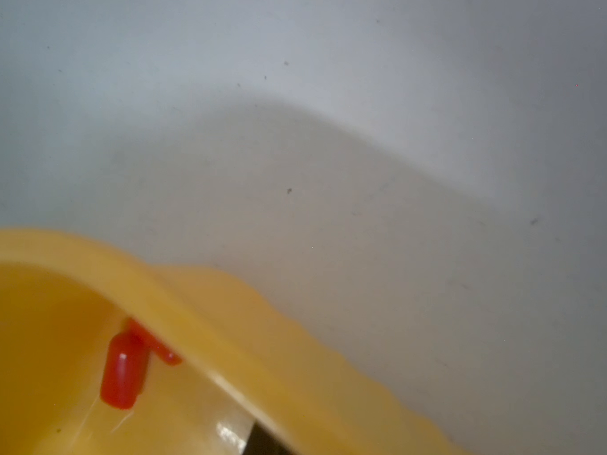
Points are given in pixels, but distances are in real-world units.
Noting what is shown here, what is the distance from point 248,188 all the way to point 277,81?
3.7cm

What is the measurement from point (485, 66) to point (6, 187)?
0.617 feet

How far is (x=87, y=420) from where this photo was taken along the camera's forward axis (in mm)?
116

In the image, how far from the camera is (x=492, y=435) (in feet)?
0.311

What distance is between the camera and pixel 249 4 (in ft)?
0.356

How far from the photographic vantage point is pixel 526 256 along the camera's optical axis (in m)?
0.094

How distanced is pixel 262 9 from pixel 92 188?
0.091 metres

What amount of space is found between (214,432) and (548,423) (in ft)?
0.352

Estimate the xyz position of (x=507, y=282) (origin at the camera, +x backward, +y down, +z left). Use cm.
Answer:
(-9.5, 1.6, -6.3)

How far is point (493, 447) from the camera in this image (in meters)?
0.095

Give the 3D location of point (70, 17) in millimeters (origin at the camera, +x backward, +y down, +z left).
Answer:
(-121, -82, 97)

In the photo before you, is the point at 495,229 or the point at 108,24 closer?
the point at 495,229

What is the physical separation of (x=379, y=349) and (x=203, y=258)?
68 millimetres

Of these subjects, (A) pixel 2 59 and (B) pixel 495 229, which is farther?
(A) pixel 2 59

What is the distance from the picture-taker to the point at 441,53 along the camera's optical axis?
99 millimetres

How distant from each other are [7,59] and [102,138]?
6.0 centimetres

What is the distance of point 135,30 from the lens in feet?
0.379

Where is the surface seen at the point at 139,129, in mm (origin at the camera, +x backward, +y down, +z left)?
(-114, -35, 64)

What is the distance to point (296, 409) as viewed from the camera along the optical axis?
3.29 inches

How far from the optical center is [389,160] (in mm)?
100

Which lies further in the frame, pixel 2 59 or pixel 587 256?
pixel 2 59
